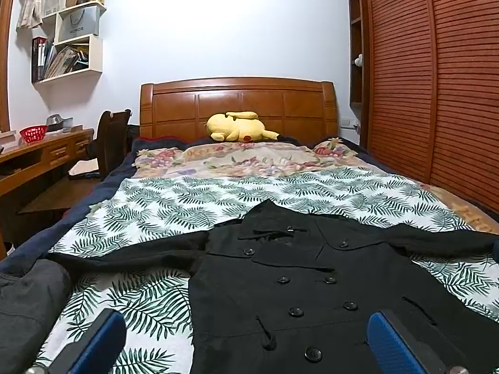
If the two objects were slid sideways until they lined up along the camera's line of sight, which would block the other from view, the black coat or the yellow plush toy?
[A] the yellow plush toy
[B] the black coat

B

Suppose you list the objects from nearest to farthest relative to the camera. Is the yellow plush toy listed earlier than the black coat?
[A] yes
[B] no

B

